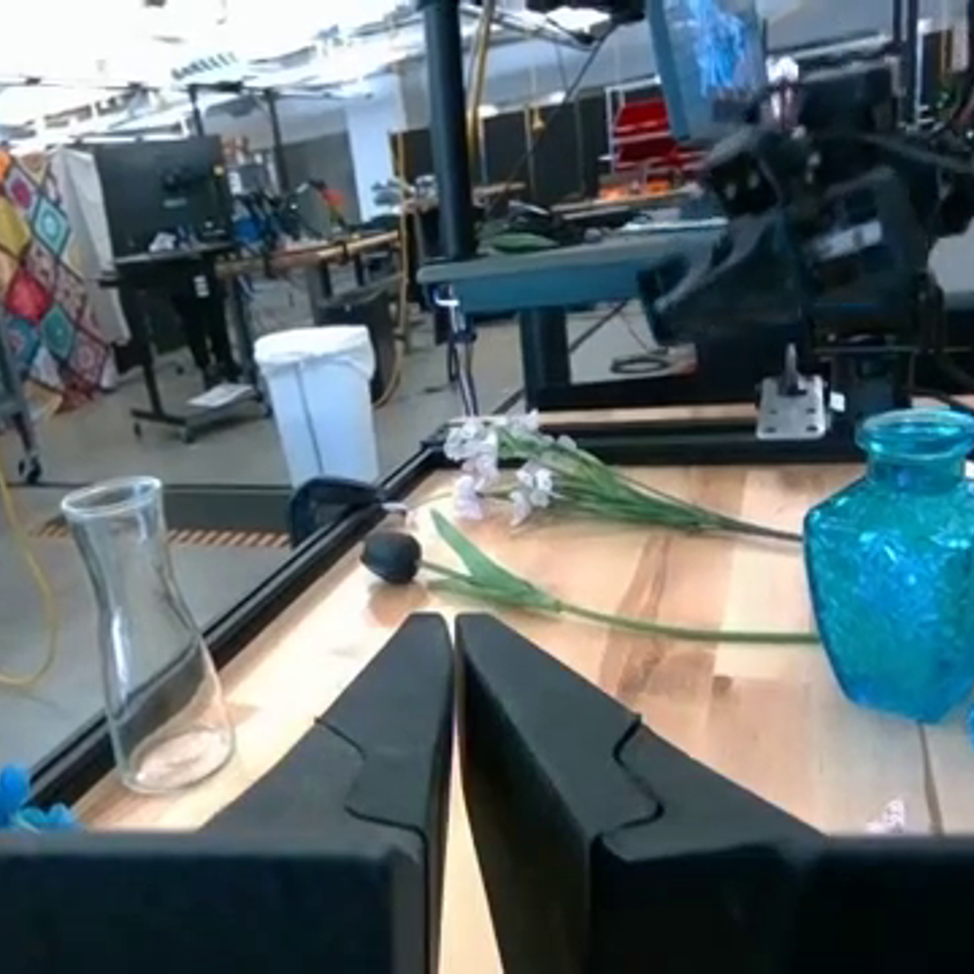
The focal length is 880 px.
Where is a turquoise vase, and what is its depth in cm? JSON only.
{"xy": [915, 539], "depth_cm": 35.3}
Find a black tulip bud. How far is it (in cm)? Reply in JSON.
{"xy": [393, 553], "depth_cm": 59.0}
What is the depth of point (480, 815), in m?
0.091
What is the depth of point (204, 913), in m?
0.036
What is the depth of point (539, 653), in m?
0.092
